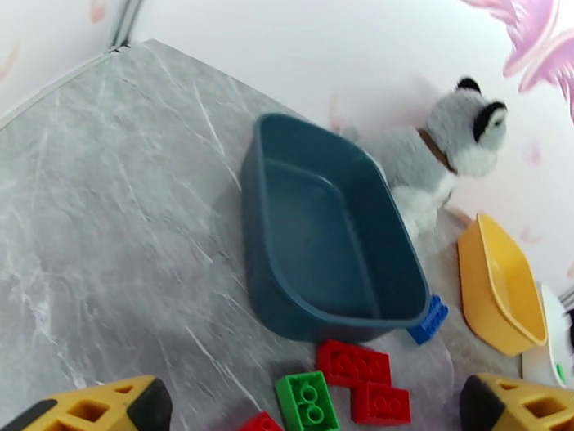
Of the small green brick located at x=302, y=393 and the small red lego located at x=348, y=365, which one is closer to the gripper's fingertips?
A: the small green brick B: the small red lego

A

with the gripper stationary, does the long red lego located at x=378, y=405 need to move left to line up with it?
A: No B: Yes

B

